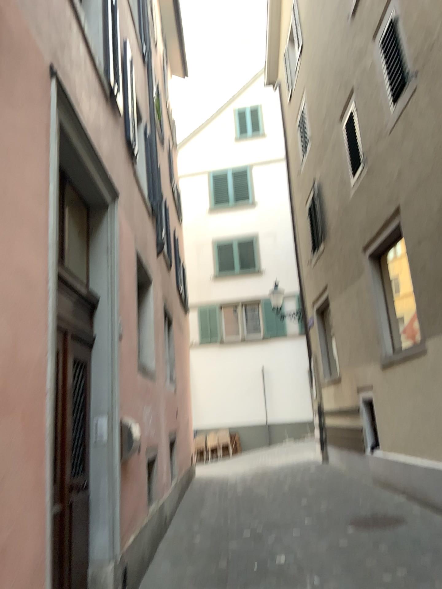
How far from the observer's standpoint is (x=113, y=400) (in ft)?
12.8

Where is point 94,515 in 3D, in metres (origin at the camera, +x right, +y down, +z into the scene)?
(-0.90, 1.57, 3.48)

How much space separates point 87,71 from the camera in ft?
12.5

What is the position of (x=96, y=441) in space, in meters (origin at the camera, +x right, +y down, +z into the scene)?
(-0.93, 1.10, 3.66)

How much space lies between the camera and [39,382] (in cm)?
233

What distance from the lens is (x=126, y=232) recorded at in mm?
4906

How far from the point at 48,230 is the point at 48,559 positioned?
5.27 feet

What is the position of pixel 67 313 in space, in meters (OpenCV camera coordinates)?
(-1.04, 0.13, 3.32)

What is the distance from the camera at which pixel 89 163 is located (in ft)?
12.2

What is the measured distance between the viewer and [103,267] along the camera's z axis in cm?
427

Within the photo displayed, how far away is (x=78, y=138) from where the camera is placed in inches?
136

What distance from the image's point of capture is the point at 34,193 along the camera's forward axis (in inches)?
98.0

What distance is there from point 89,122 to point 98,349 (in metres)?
1.75

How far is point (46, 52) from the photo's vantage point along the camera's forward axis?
111 inches

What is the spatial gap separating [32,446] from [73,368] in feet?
4.46
